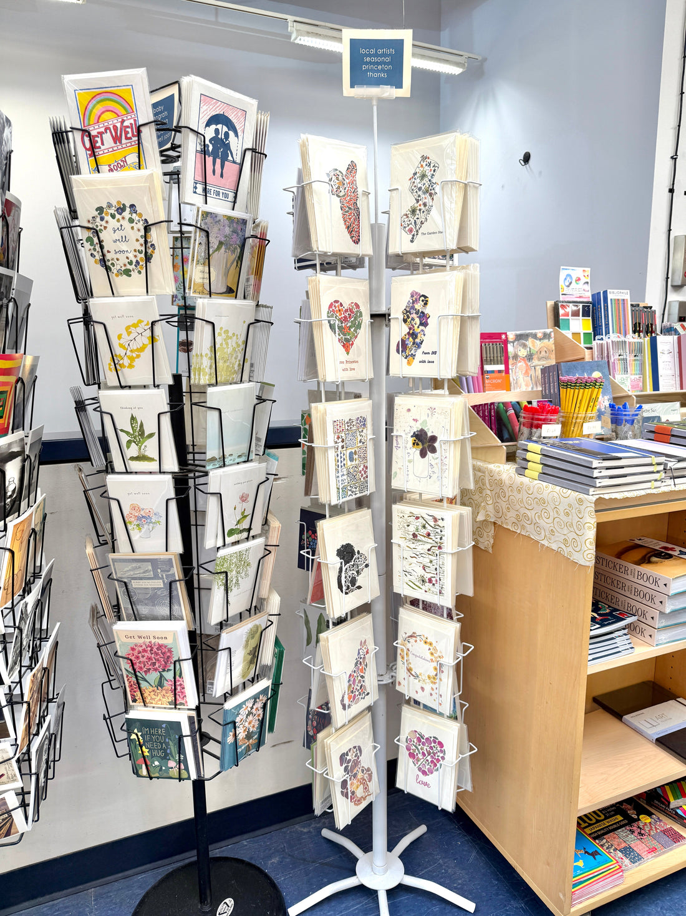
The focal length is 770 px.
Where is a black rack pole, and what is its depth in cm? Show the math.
Location: (191, 594)
Edges: (176, 374), (206, 912)
Apparent size = sqrt((206 - 176)**2 + (912 - 374)**2) = 539 px
Real size ~ 108.5 cm
Depth = focal length * real size / apparent size = 770 * 108.5 / 539 = 155.0 cm
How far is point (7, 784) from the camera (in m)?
1.320
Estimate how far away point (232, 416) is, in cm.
143.4
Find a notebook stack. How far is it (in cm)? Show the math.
Location: (588, 465)
Edges: (517, 458), (661, 472)
Apparent size = sqrt((661 - 517)**2 + (472 - 458)**2) = 145 px
Real size ~ 28.3 cm
Depth = focal length * real size / apparent size = 770 * 28.3 / 145 = 150.3 cm
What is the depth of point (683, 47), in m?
2.301
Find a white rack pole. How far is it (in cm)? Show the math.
Location: (380, 511)
Edges: (374, 99), (380, 874)
Apparent size = sqrt((380 - 374)**2 + (874 - 99)**2) = 775 px
Real size ~ 161.3 cm
Depth = focal length * real size / apparent size = 770 * 161.3 / 775 = 160.3 cm
